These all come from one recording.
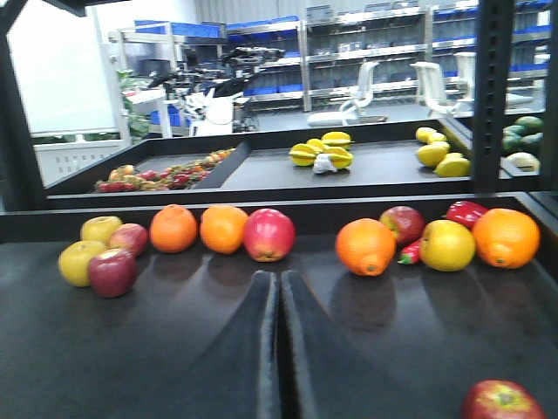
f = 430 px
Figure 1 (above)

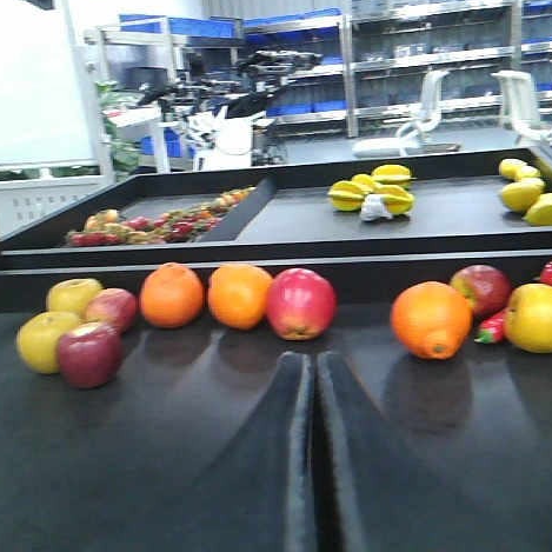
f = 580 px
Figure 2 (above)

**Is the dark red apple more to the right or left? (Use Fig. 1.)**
left

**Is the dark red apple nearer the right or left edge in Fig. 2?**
left

